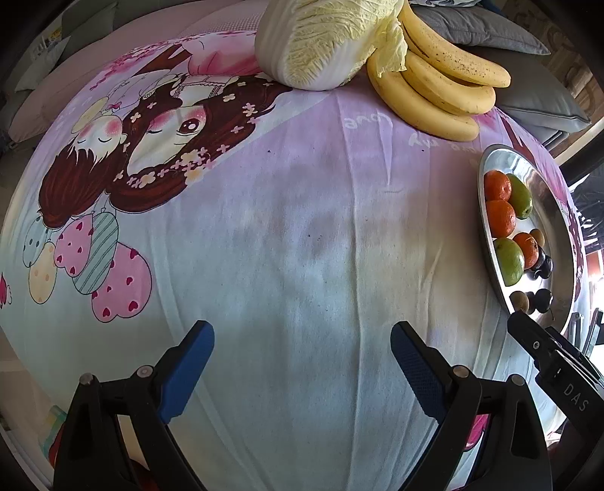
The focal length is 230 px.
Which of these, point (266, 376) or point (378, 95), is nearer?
point (266, 376)

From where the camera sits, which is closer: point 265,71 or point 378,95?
point 265,71

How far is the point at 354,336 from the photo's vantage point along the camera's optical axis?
14.3cm

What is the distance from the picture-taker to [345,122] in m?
0.185

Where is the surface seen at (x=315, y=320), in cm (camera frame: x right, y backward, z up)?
(0.9, -14.4, -3.9)

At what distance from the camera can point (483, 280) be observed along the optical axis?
0.160m

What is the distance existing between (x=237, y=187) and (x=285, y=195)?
0.037 meters

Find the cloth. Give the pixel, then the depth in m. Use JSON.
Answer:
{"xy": [282, 246], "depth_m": 0.154}

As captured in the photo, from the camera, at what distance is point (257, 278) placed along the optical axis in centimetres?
14.8

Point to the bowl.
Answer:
[559, 226]

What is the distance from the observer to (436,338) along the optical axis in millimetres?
144

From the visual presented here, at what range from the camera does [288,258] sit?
152 millimetres

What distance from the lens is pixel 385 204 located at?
16.9 cm

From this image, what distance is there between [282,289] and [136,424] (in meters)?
0.116

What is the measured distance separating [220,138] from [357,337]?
191mm

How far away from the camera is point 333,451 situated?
11.9 centimetres

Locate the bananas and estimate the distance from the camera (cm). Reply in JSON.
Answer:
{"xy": [441, 95], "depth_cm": 15.5}

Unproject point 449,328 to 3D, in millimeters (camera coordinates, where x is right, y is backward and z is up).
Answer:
(115, -147, -53)

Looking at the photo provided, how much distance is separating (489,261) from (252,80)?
0.302m

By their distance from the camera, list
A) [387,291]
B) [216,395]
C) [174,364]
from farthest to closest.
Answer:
[387,291], [216,395], [174,364]
